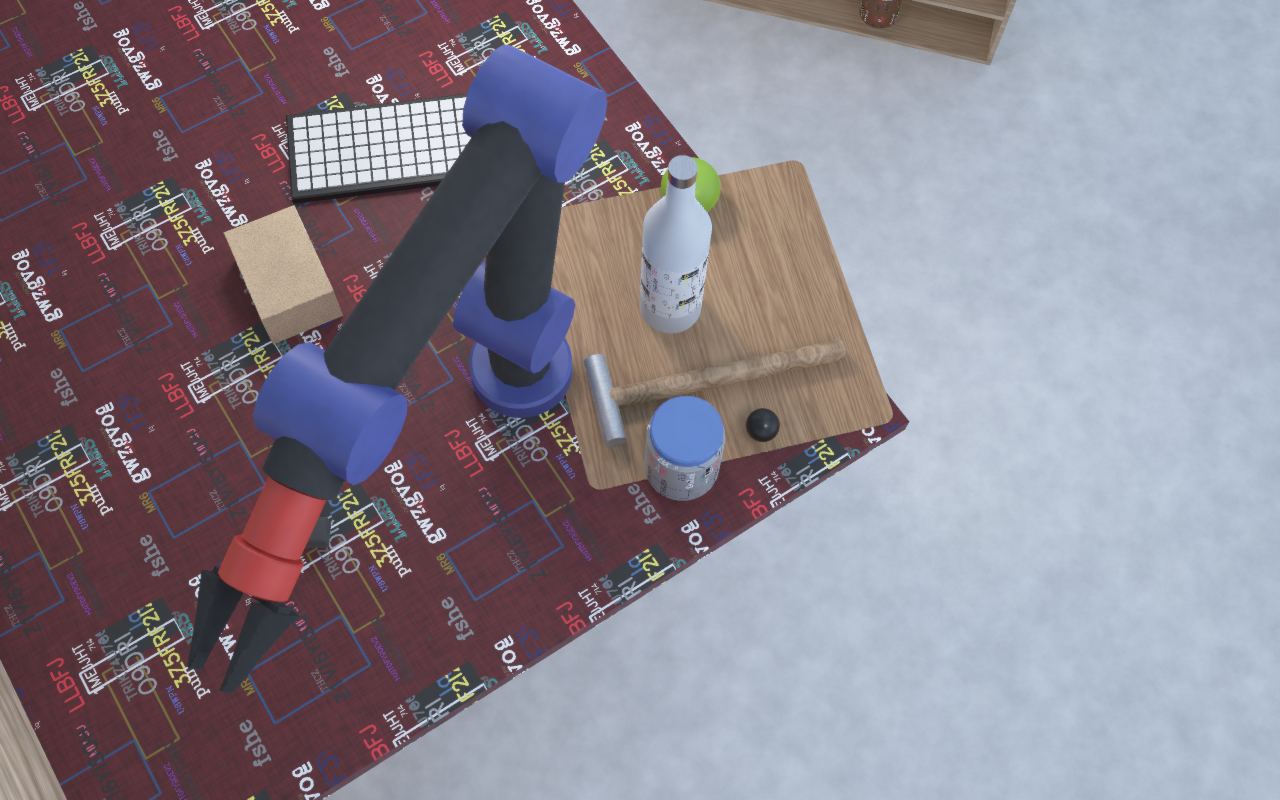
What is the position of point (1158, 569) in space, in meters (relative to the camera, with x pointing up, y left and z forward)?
(-0.300, -0.917, 2.398)

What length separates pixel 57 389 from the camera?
5.271 feet

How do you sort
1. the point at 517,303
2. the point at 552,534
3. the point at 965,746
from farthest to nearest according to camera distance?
the point at 965,746 > the point at 552,534 > the point at 517,303

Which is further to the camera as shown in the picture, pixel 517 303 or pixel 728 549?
pixel 728 549

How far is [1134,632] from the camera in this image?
7.711 feet

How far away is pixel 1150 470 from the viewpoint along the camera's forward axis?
2.48 meters

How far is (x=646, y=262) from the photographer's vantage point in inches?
60.46

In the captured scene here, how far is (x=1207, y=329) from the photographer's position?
2.60m

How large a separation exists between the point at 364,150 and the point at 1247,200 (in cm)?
185.7

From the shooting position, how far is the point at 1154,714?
2.29m

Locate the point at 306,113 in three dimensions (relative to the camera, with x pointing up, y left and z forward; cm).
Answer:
(37.2, 43.3, 175.9)

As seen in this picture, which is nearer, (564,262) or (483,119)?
(483,119)

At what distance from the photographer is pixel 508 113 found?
1.21 meters

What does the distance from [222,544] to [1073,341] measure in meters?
1.69

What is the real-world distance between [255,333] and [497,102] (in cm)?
57.6

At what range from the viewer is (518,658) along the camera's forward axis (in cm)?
148.7

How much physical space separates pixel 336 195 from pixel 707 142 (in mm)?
1186
